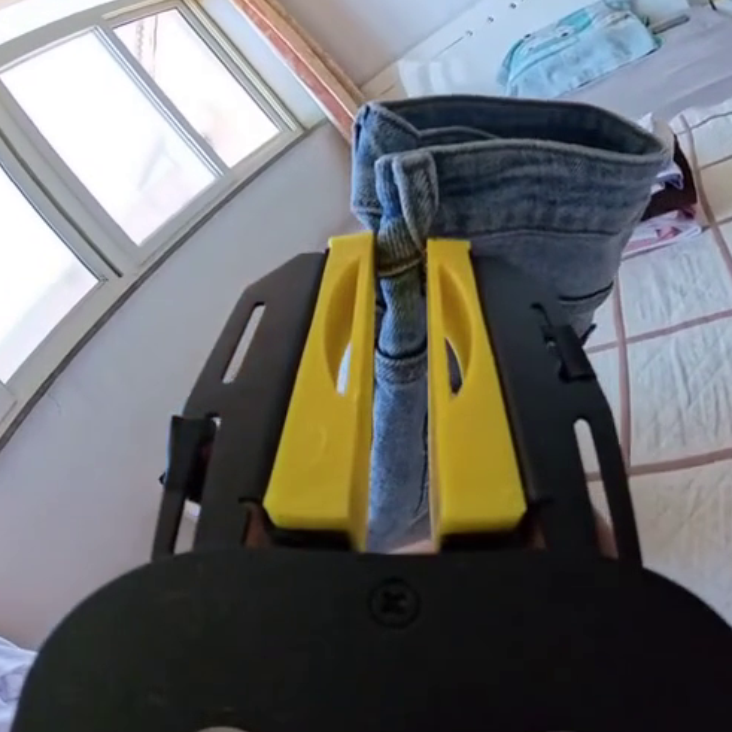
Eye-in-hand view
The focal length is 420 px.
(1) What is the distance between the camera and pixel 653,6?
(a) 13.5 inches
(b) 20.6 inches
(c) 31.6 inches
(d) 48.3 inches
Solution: d
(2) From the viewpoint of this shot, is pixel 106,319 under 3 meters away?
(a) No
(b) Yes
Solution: b
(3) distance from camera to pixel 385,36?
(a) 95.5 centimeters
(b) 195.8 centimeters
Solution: b
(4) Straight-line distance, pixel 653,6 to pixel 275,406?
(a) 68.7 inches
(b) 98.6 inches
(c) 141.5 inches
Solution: b
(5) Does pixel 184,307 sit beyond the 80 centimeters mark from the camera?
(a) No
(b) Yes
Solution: b
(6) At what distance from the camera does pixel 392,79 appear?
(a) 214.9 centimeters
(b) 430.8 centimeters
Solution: a
